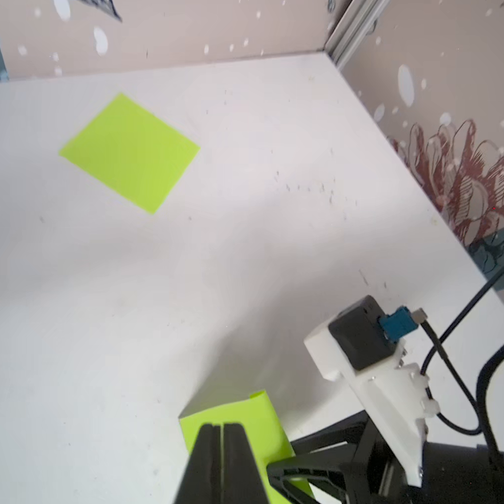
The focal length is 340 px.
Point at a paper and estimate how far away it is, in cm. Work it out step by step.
Position in the image: (128, 148)
Edges: (89, 123), (177, 181)
Span in pixels = √((177 - 89)² + (181 - 123)²) = 105 px
Actual span ≈ 11.8 cm
Distance = focal length × actual span / span in pixels = 340 × 11.8 / 105 = 38.2 cm
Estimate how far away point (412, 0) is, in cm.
54.7
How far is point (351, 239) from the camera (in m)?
0.45
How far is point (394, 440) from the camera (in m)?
0.19
